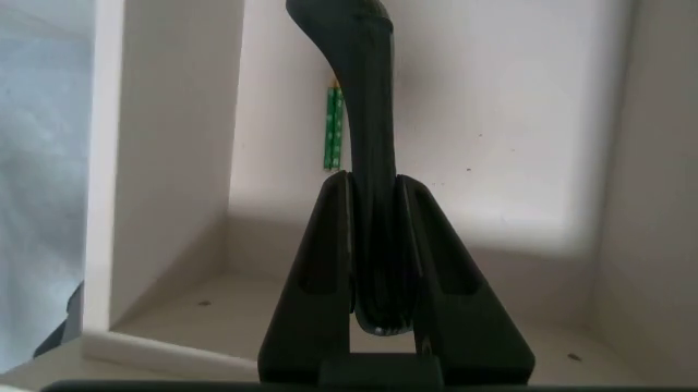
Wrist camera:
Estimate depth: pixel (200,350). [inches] roughly 8.5 inches
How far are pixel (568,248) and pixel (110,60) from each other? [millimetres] roughly 382 millimetres
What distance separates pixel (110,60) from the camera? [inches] roughly 8.0 inches
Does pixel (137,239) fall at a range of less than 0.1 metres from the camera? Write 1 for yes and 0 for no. 0
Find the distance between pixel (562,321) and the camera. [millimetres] roughly 321 millimetres
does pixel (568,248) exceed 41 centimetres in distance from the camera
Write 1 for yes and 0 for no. 0
